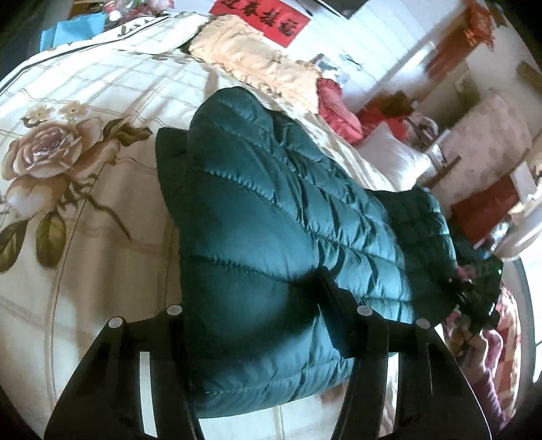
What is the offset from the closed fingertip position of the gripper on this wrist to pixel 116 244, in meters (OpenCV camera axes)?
(-0.135, -0.014, 0.019)

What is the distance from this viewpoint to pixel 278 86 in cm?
75.9

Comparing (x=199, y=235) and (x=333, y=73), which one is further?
(x=333, y=73)

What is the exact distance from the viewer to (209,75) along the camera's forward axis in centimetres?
44.5

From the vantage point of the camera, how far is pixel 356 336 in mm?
70

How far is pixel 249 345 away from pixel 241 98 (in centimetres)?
17.2

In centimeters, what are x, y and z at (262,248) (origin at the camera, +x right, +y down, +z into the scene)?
(-0.3, 1.3, 9.7)

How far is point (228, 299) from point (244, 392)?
50 mm

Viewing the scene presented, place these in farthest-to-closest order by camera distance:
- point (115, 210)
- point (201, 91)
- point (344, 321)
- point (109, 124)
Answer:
point (201, 91), point (109, 124), point (115, 210), point (344, 321)

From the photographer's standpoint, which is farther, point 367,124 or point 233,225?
point 367,124

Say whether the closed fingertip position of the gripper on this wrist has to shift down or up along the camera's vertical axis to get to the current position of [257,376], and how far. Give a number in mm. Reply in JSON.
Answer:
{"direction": "down", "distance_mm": 39}

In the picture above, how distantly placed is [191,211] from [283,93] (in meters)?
0.887

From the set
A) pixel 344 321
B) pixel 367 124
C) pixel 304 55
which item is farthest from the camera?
pixel 367 124

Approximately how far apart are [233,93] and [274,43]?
1.100m

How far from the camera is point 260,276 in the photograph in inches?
3.76

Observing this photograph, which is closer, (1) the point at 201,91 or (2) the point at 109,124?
(2) the point at 109,124

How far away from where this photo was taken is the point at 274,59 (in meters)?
0.732

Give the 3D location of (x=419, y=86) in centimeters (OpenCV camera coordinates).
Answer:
(108.8, -97.4, 95.7)

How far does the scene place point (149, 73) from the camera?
31.7 centimetres

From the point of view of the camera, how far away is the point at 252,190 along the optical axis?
10.9 centimetres

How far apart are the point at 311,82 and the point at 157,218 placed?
40.36 inches

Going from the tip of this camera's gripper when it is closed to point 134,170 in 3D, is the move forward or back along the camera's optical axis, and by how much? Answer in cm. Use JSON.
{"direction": "forward", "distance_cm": 6.6}

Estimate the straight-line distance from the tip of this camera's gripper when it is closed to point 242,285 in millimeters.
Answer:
43

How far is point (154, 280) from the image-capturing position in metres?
0.157

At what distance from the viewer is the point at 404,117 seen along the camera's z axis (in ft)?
3.357

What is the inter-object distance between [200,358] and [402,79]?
1641 mm

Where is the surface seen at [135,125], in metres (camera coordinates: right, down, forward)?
(-0.185, -0.134, 0.226)
